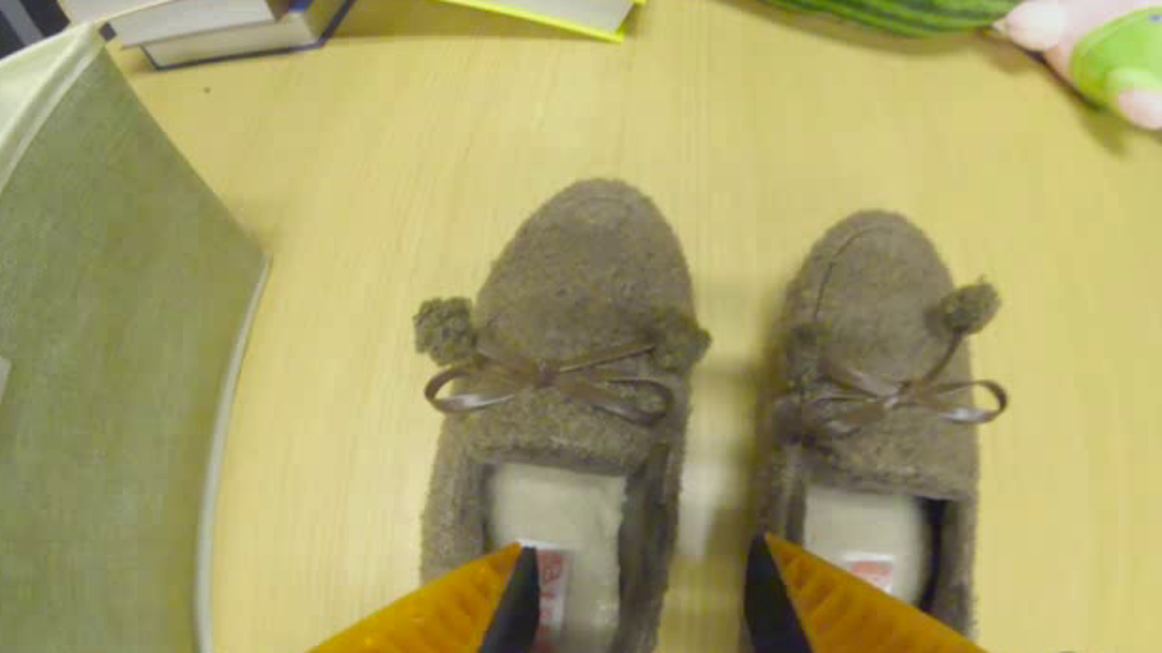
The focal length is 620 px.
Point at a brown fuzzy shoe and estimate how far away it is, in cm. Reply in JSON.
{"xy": [557, 389], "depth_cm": 17.7}
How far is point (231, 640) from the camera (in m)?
0.205
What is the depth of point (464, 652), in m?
0.096
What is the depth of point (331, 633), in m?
0.212
